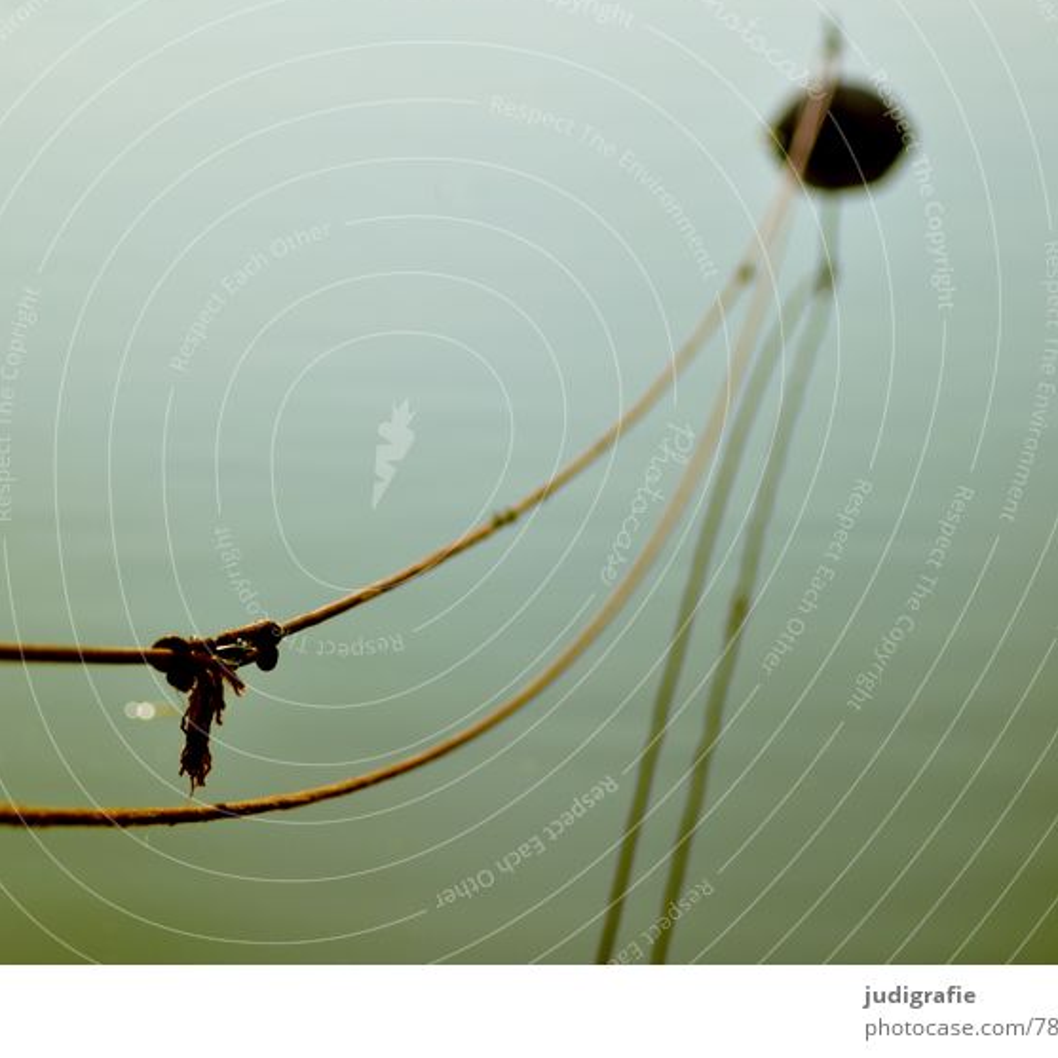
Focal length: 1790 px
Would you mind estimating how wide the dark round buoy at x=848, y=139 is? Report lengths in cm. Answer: About 34.0 cm.
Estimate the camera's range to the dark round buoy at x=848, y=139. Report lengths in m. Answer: About 4.609 m.
